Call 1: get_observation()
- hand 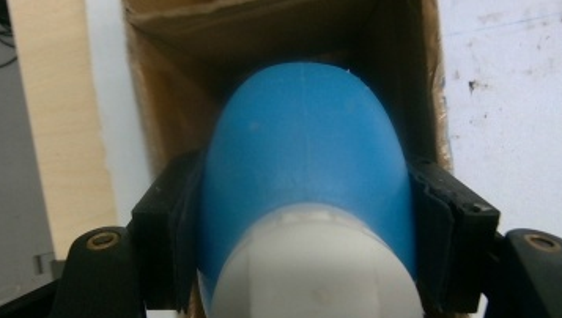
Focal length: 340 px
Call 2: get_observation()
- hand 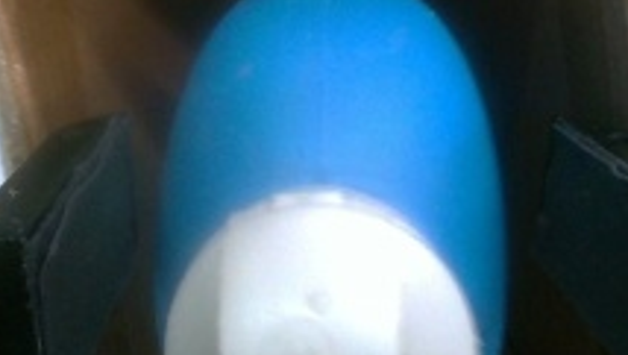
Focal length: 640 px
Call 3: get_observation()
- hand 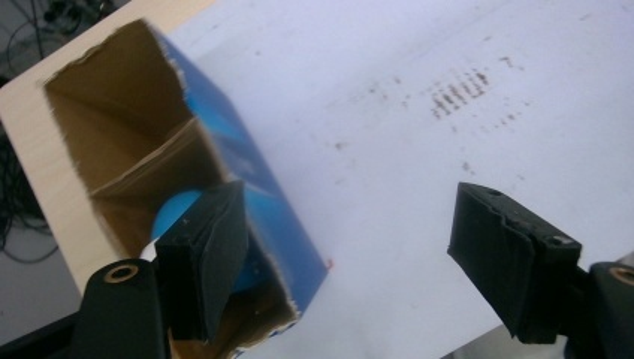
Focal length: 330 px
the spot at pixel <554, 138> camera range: 35.2 cm
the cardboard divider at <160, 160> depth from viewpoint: 24.2 cm
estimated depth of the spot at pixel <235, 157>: 26.3 cm
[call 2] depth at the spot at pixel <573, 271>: 9.1 cm
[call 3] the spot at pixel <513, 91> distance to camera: 36.1 cm
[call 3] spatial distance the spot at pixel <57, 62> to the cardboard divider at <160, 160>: 34.8 cm
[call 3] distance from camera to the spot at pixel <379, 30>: 38.6 cm
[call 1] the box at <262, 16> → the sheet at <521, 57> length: 22.5 cm
